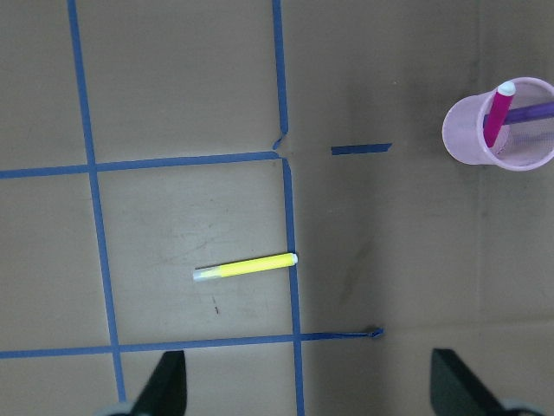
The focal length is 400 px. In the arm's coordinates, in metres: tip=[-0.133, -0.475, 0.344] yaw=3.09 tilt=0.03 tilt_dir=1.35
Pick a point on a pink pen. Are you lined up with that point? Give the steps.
Pink pen: at (506, 90)
Where the gripper would land: (290, 217)
Offset right in the image ~ 0.200 m
Offset up in the image ~ 0.135 m
Image right, in the arm's axes = (cos(yaw), sin(yaw)) = (cos(3.09), sin(3.09)) = (-0.999, 0.052)
Image up, in the arm's axes = (-sin(yaw), cos(yaw)) = (-0.052, -0.999)
Move = offset right * image right + offset up * image up = 0.200 * (-0.999, 0.052) + 0.135 * (-0.052, -0.999) = (-0.207, -0.124) m
Goal = tip + move = (-0.133, -0.475) + (-0.207, -0.124) = (-0.340, -0.599) m
Distance to move = sqrt((-0.207)**2 + (-0.124)**2) = 0.241 m
Lined up (within 0.02 m)? 0.241 >= 0.02, so no
